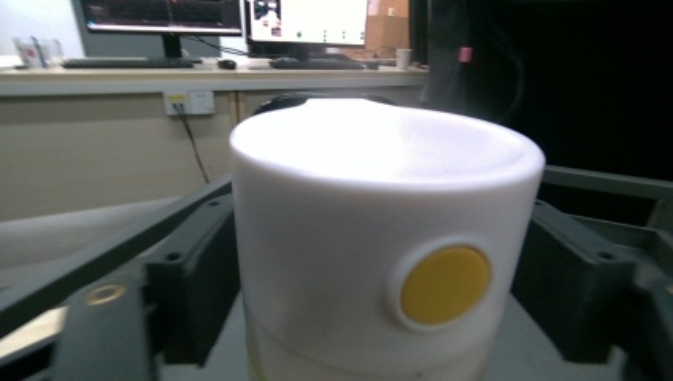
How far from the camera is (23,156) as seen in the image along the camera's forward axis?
1143 millimetres

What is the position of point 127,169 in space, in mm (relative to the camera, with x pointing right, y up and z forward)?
(-791, 85, 1302)

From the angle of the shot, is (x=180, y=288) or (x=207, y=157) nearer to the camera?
(x=180, y=288)

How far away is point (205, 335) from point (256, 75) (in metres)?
1.409

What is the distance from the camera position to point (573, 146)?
124.7 centimetres

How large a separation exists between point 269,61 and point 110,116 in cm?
73.6

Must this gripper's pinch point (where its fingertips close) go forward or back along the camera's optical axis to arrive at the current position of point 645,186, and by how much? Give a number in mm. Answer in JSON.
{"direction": "forward", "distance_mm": 170}

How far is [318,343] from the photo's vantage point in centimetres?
6.5

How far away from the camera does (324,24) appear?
1643mm

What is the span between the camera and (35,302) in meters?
0.126

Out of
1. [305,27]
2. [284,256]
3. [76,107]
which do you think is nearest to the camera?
[284,256]

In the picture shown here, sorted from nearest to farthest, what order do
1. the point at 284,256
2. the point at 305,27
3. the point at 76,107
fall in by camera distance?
the point at 284,256
the point at 76,107
the point at 305,27

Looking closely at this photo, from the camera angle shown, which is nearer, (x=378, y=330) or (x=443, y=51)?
(x=378, y=330)

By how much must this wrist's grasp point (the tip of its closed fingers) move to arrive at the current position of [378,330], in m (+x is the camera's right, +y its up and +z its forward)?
(-0.002, -0.017, -0.053)

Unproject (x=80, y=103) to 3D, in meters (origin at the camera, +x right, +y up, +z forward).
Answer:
(-0.865, 0.295, 1.155)

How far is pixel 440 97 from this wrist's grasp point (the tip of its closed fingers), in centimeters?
143.1

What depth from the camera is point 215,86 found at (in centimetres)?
130.4

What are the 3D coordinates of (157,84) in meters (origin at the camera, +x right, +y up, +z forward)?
(-0.637, 0.380, 1.224)

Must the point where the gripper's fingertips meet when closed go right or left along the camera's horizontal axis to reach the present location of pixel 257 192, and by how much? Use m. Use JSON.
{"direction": "left", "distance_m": 0.023}

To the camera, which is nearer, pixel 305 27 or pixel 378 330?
pixel 378 330

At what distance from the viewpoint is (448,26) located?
131.3 centimetres

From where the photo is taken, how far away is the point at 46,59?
47.78 inches

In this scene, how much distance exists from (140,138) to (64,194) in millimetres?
333

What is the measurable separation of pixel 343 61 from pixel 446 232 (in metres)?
1.796

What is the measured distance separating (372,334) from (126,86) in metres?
1.398

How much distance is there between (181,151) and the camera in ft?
4.458

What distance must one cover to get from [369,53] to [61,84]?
1.386 metres
